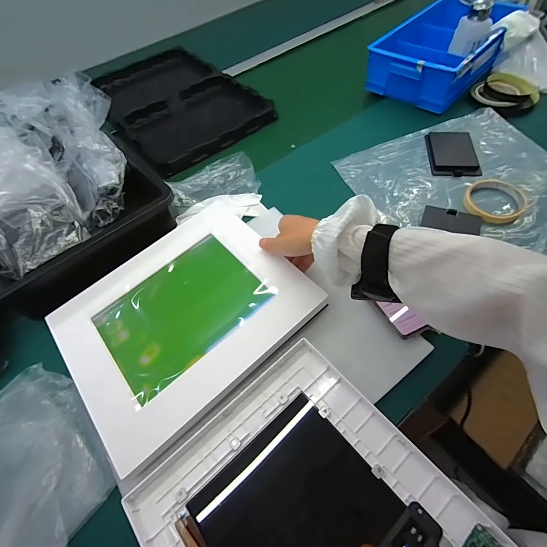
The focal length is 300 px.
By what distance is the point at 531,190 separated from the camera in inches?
20.11

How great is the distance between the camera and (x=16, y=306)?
1.439ft

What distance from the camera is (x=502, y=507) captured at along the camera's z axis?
0.842m

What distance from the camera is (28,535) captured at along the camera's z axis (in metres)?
0.304

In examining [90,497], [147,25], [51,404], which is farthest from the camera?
[147,25]

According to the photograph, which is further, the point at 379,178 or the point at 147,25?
the point at 147,25

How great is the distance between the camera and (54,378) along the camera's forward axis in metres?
0.395

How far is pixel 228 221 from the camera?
0.477m

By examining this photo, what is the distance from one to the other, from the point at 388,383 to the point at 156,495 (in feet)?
0.930

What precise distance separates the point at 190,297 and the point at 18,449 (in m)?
0.311

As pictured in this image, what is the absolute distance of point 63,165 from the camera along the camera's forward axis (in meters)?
0.577

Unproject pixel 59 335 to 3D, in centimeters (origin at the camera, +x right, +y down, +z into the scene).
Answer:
(-28.3, 8.3, 40.5)

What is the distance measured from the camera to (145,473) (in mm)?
322

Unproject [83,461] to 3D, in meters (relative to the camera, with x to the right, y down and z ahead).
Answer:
(-0.213, 0.211, 0.340)

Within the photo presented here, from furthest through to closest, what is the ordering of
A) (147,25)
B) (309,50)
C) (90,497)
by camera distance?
(147,25) > (309,50) > (90,497)

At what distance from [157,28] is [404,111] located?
2.237 m

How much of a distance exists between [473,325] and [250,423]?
0.812 ft

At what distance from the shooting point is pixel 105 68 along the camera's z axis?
2.956 ft

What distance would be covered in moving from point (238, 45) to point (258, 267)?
0.940m

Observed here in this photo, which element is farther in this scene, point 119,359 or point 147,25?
point 147,25

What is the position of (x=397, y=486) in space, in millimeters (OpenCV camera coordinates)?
(123, 211, 295)

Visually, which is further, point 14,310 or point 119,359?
point 14,310

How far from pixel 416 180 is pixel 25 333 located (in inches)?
26.52
